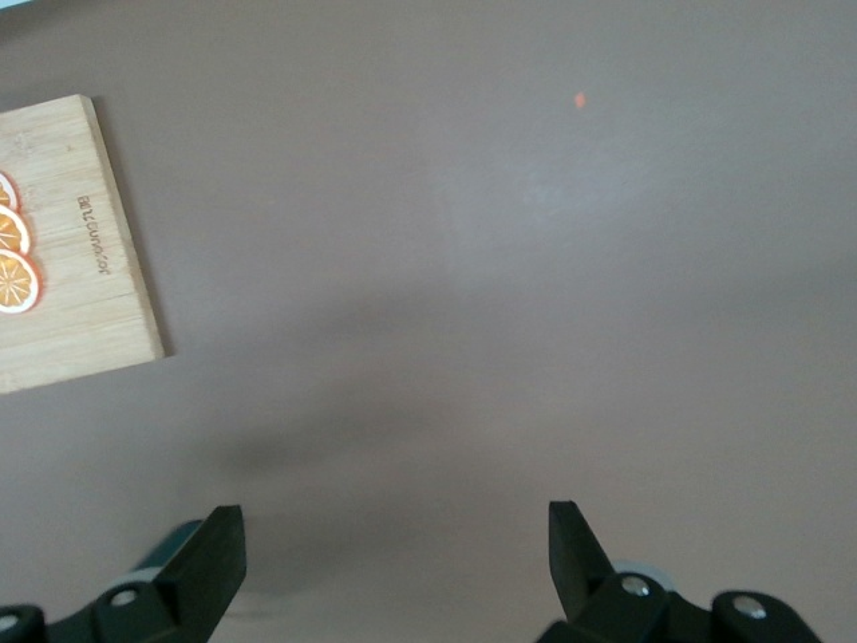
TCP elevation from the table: 30.5 cm
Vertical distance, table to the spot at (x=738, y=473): 0.0 cm
